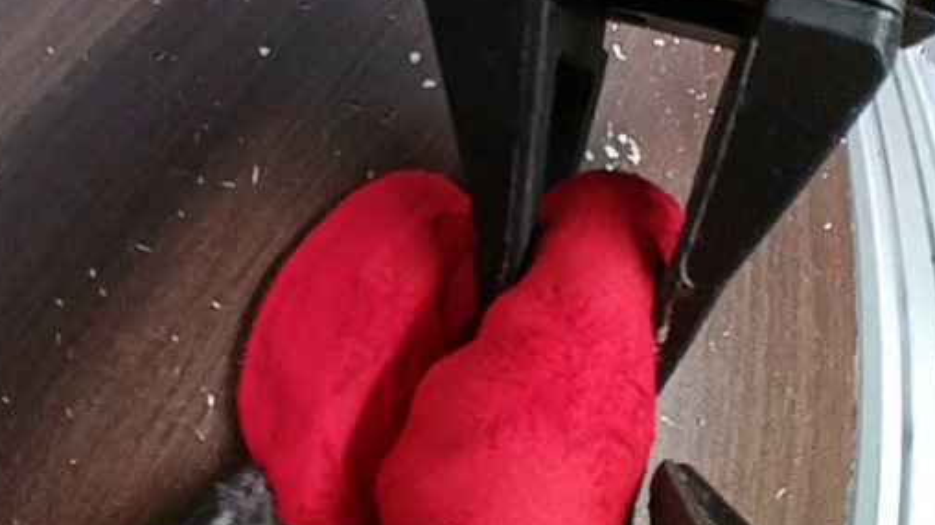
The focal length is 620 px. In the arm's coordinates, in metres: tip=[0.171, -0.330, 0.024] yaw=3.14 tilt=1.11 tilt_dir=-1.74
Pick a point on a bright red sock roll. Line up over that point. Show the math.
Bright red sock roll: pixel (510, 478)
Where the gripper would land: (466, 498)
Offset right in the picture ≈ -0.003 m
Offset up in the picture ≈ -0.001 m
Picture right, in the arm's axes = (cos(yaw), sin(yaw)) = (cos(3.14), sin(3.14)) = (-1.000, 0.002)
Picture up, in the arm's axes = (-sin(yaw), cos(yaw)) = (-0.002, -1.000)
Move = offset right · picture right + offset up · picture up = -0.003 · (-1.000, 0.002) + (-0.001) · (-0.002, -1.000) = (0.003, 0.001) m
Goal = tip + move = (0.171, -0.330) + (0.003, 0.001) = (0.174, -0.329) m
Distance to move = √(0.003² + 0.001²) = 0.003 m
Lined up before the move (within 0.02 m)? 0.003 < 0.02, so yes
